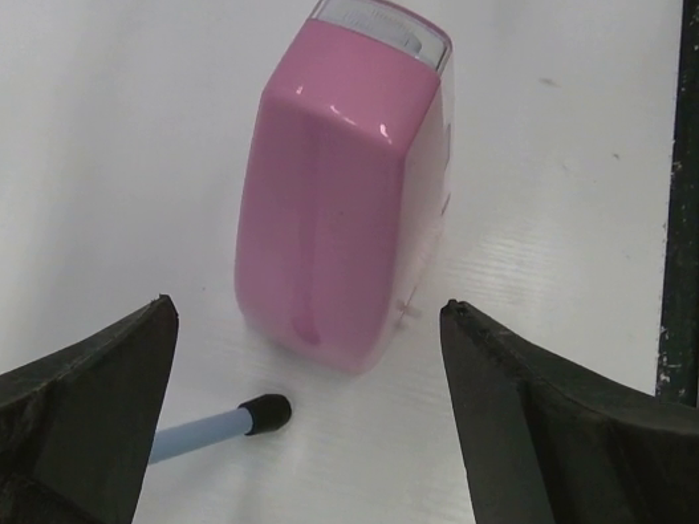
For the spot at pixel x=537, y=60 versus the spot at pixel x=626, y=342, the deeper object is the spot at pixel x=537, y=60.
Given the spot at pixel x=117, y=100 and the spot at pixel x=317, y=463, the farther one from the lens is the spot at pixel x=117, y=100.
The spot at pixel x=654, y=57 lies at a distance from the spot at pixel x=626, y=342 of about 8 inches.
The camera sees the spot at pixel x=608, y=92 at a depth of 14 inches.
The range from the camera to the spot at pixel x=654, y=57 is 14 inches.
Along the camera's viewing axis, the spot at pixel x=537, y=262 is 13 inches out.
